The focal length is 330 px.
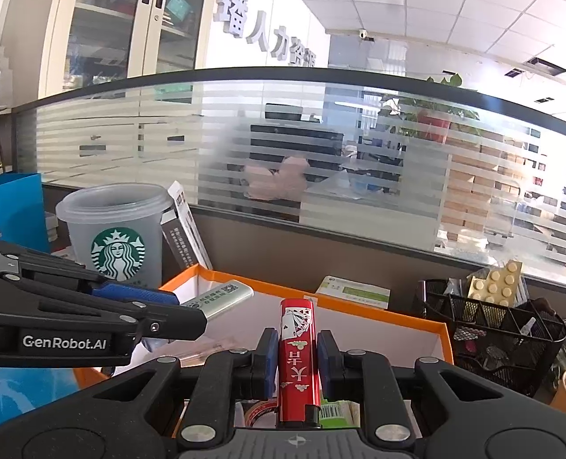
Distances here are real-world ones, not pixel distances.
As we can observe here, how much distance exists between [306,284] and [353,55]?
194.67 inches

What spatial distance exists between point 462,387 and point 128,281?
1.310 ft

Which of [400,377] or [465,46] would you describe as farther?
[465,46]

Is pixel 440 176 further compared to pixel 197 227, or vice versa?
pixel 197 227

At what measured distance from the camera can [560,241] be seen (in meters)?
0.331

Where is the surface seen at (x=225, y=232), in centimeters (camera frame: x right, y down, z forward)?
(-8.9, 0.4, 50.6)

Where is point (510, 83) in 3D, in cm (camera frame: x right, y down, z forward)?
(352.1, -241.4, 392.5)

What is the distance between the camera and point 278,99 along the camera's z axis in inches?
16.98

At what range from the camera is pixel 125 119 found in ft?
1.760

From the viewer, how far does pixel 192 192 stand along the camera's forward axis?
52.1 cm

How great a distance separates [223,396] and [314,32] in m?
4.617

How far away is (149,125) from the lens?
1.705 feet

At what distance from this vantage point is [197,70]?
1.508 feet

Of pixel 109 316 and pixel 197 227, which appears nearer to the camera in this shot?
pixel 109 316

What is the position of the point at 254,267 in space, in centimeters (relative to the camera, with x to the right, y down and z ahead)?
(-4.4, 5.7, 50.3)

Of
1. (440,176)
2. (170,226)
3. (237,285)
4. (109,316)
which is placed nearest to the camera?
(109,316)

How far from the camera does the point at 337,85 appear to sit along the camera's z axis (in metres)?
0.397

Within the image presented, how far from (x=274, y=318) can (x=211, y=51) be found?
2172mm

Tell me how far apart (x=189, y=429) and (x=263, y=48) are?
123.78 inches

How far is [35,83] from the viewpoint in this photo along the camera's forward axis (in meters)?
0.656

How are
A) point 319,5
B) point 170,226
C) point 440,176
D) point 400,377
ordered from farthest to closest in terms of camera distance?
point 319,5 → point 170,226 → point 440,176 → point 400,377

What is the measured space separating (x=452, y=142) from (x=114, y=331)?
0.403 metres

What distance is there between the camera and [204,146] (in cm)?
49.2
